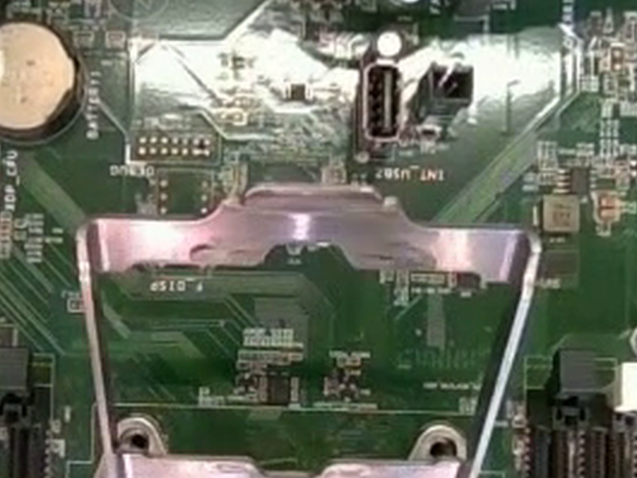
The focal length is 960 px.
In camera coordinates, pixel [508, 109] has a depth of 0.18 meters.
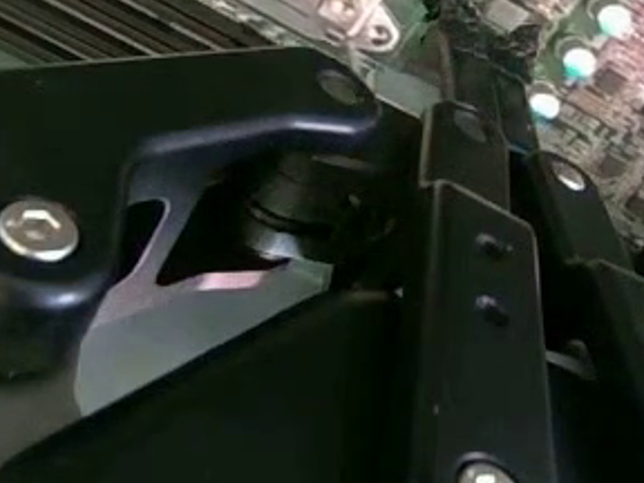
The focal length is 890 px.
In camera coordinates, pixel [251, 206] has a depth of 0.11 meters.
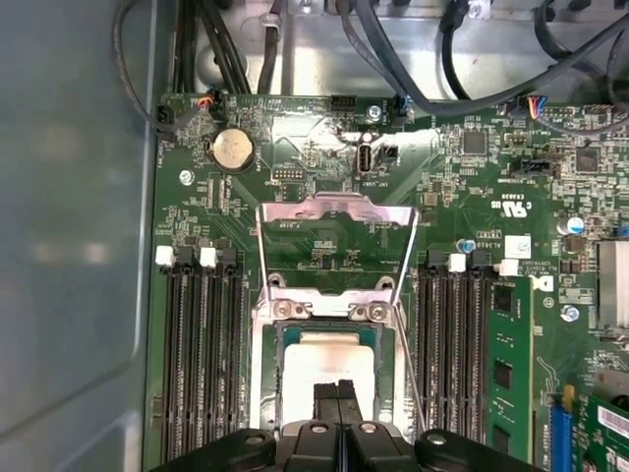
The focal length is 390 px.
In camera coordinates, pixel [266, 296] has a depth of 0.19 meters.
